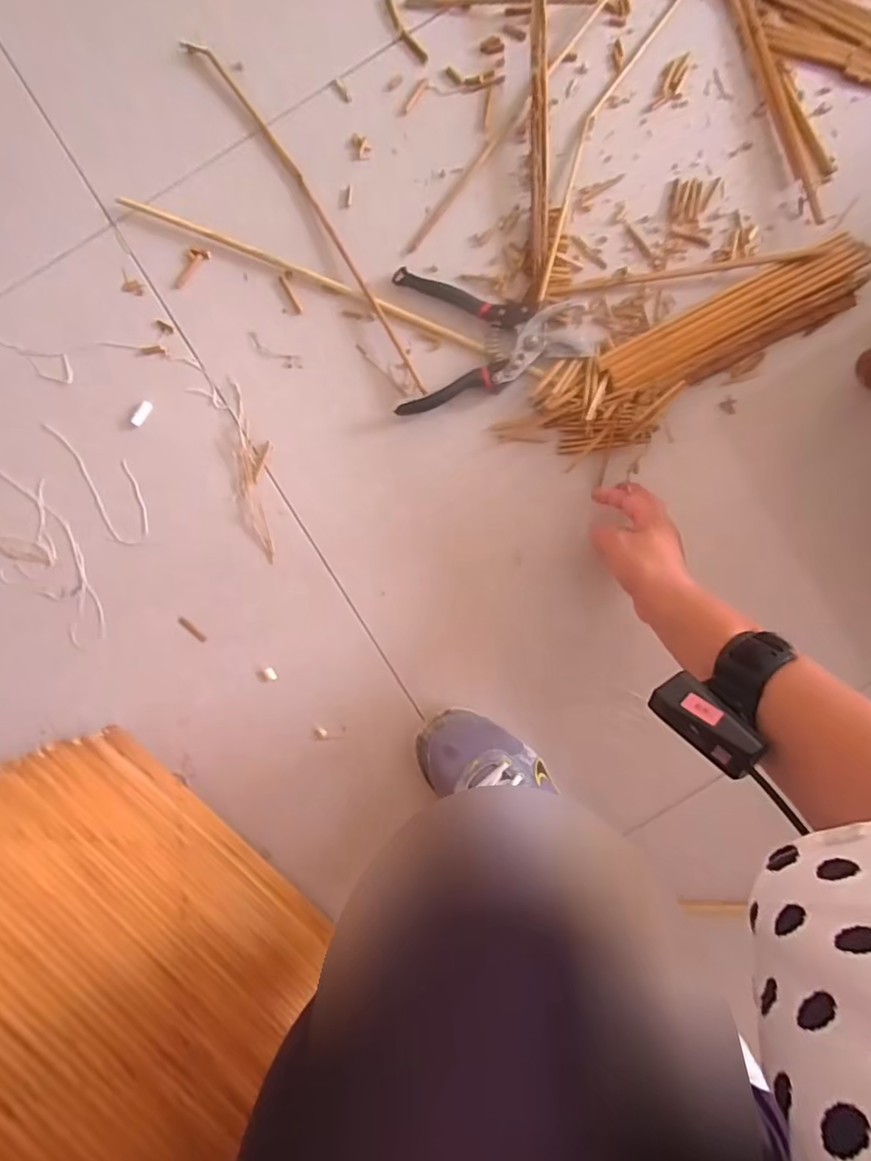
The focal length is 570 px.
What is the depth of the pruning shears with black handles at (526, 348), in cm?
57.5
